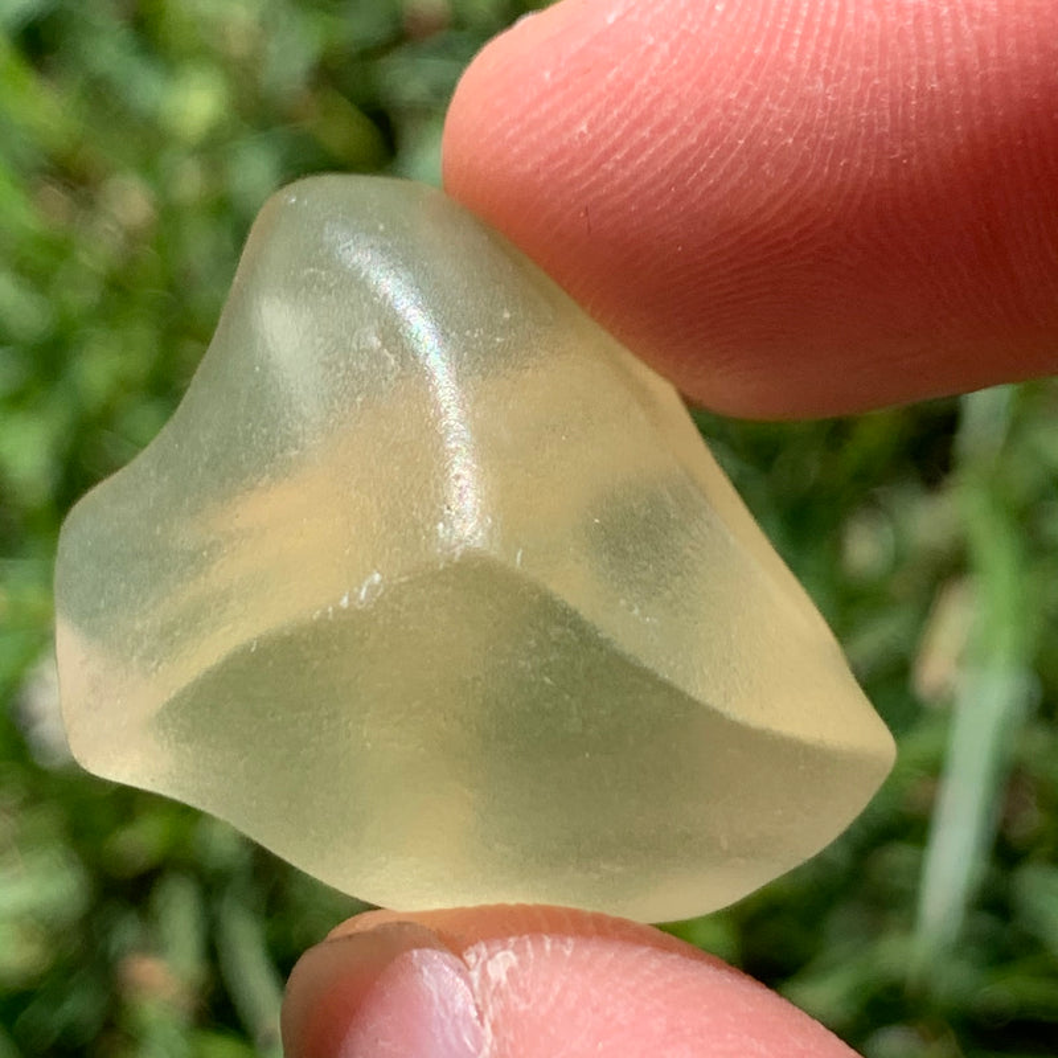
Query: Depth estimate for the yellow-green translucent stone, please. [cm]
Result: 6.4 cm
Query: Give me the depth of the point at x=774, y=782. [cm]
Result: 6.9 cm
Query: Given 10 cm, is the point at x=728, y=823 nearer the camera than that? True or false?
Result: True
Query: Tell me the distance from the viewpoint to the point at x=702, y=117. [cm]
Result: 7.3 cm
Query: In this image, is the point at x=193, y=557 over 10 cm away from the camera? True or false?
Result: False
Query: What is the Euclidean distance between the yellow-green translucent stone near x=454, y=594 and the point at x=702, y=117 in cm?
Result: 2.2 cm
